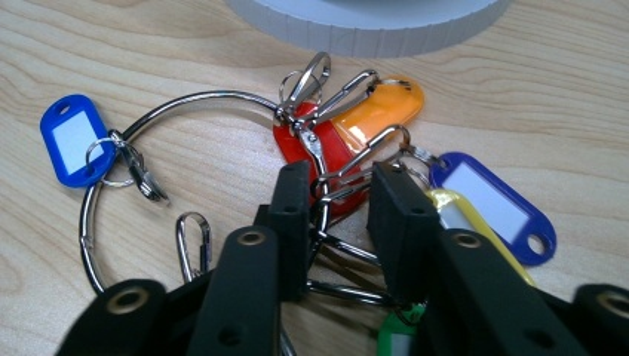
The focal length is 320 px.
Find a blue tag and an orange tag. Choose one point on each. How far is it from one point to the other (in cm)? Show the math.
Blue tag: pixel (71, 141), depth ≈ 11.7 cm
Orange tag: pixel (379, 111), depth ≈ 12.2 cm
Offset across the image ≈ 11.4 cm
Depth offset = 12.2 - 11.7 = 0.5 cm
Total distance = √(offset across the image² + depth offset²) = √(11.4² + 0.5²) = 11.4 cm
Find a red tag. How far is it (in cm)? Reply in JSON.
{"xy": [334, 153], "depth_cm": 11.5}
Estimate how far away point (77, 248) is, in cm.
10.7
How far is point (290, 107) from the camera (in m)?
0.122
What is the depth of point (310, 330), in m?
0.096
